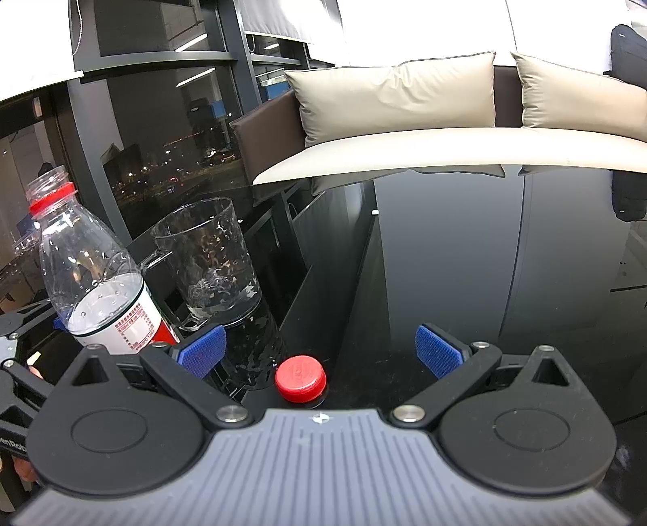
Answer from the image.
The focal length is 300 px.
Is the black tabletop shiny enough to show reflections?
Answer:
Yes, the sofa and pillows are reflected in it.
How long would a straight line from pixel (322, 278) to the cap located at (300, 378) be? Use a full sentence.
Answer:
The straight-line distance between pixel (322, 278) and the cap located at (300, 378) is 133 millimetres.
Camera distance of the bottle located at (93, 275)? Use a full sentence.
Answer:
In camera coordinates, the bottle located at (93, 275) has a depth of 117 millimetres.
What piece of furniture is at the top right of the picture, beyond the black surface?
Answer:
It is a sofa with cream cushions.
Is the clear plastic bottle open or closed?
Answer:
open, with its cap off
how far is pixel (506, 172) from the bottle located at (93, 275) in real life
Use a full sentence.
Answer:
The vector from the bottle located at (93, 275) to pixel (506, 172) has a length of 597 millimetres.
